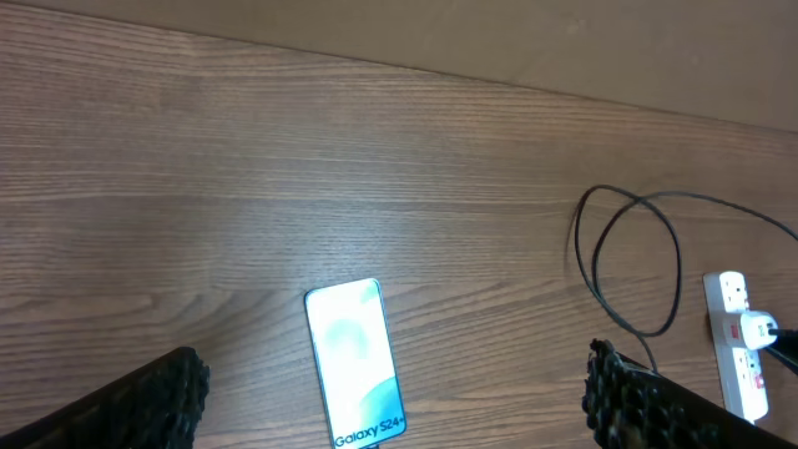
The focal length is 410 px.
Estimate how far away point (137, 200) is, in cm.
36.1
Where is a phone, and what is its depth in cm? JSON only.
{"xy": [344, 307], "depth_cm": 40.2}
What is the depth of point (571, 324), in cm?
51.1
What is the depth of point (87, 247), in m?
0.342
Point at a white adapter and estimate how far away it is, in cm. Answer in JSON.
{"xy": [741, 326], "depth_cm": 55.7}
